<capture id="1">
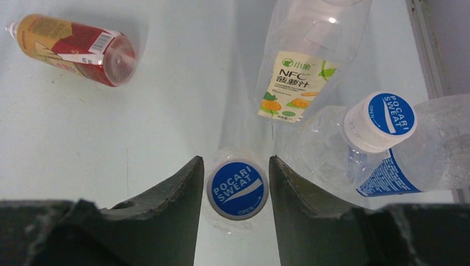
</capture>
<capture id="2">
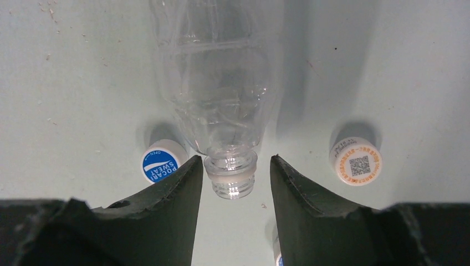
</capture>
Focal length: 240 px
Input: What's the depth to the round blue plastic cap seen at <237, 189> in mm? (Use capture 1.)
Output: 112mm from the camera.
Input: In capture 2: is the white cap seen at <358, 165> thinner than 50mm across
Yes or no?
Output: Yes.
